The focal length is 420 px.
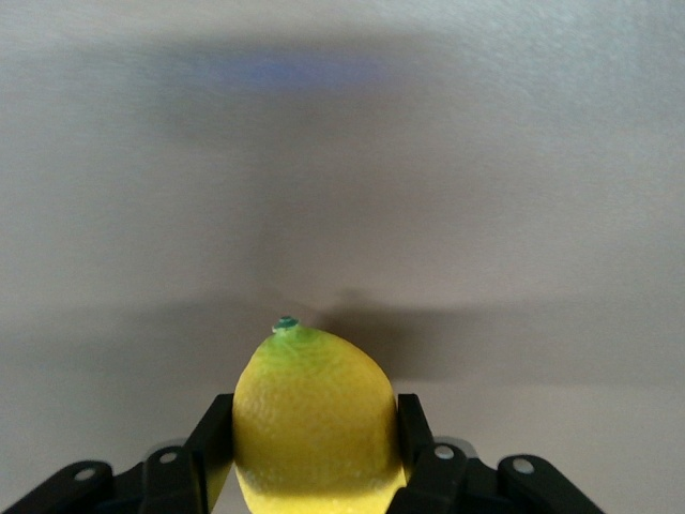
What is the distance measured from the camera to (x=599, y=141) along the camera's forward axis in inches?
5.06

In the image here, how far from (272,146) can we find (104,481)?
0.11m

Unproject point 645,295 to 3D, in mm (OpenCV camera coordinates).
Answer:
(109, 13, 149)

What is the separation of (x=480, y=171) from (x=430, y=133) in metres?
0.02

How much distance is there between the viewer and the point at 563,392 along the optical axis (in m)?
0.17

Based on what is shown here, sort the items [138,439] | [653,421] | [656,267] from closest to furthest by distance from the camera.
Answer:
[656,267] → [653,421] → [138,439]

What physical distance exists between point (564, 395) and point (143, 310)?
183 millimetres

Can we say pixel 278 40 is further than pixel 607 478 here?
No

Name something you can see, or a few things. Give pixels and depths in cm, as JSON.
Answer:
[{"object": "lemon", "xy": [314, 420], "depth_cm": 12.1}]

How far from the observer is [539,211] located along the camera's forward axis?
0.460ft

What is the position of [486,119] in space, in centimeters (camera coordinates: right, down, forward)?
(4.4, -4.4, 13.0)

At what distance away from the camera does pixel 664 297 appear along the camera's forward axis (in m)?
0.15

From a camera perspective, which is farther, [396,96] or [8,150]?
[8,150]

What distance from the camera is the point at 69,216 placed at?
0.16 meters

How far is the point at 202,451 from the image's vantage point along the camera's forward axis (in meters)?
0.12

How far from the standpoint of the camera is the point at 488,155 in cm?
13.4

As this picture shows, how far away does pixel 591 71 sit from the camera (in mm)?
120
